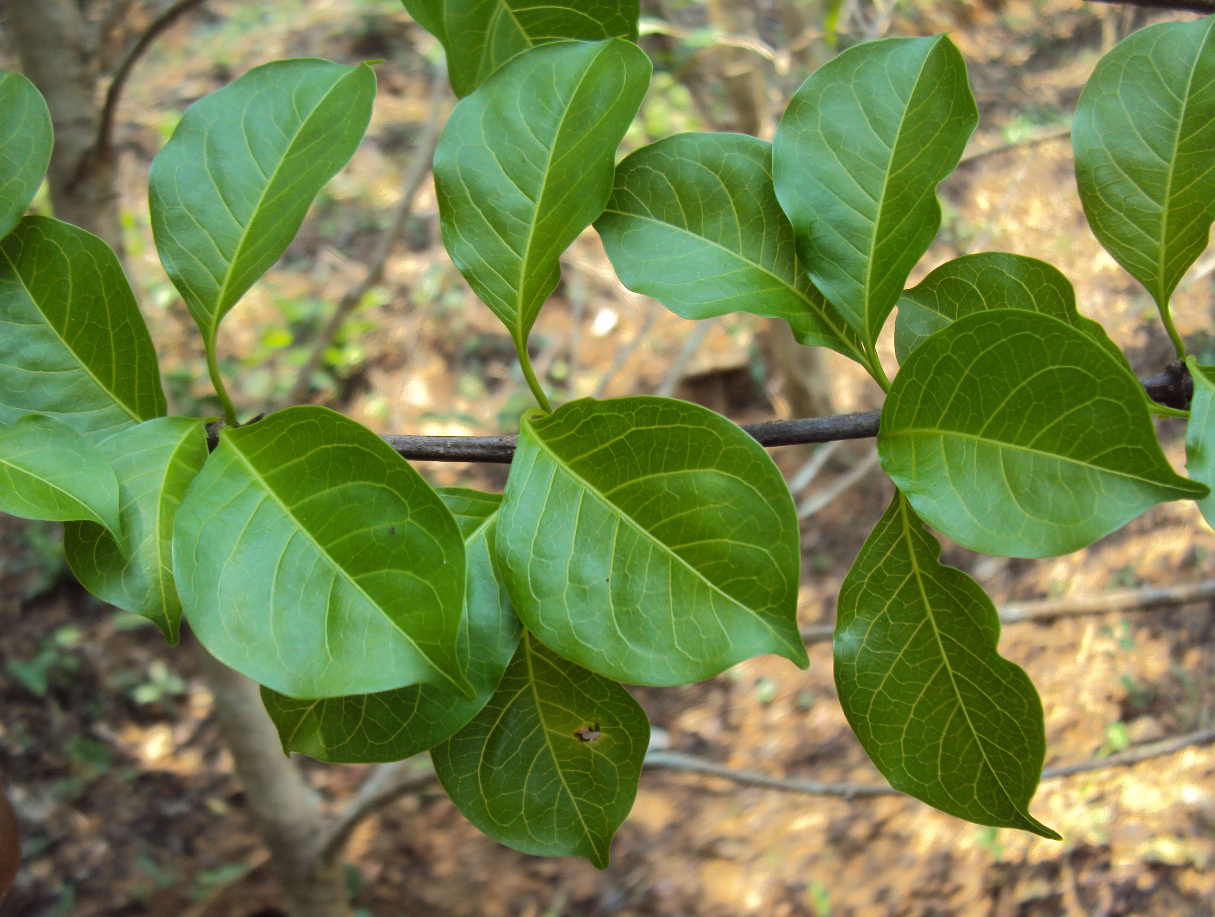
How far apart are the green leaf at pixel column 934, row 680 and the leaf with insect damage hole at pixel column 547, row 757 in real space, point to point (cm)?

8.6 centimetres

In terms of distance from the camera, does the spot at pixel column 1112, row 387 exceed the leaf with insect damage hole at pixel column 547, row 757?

no

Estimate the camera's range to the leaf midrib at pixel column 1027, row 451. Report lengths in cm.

19.7 centimetres

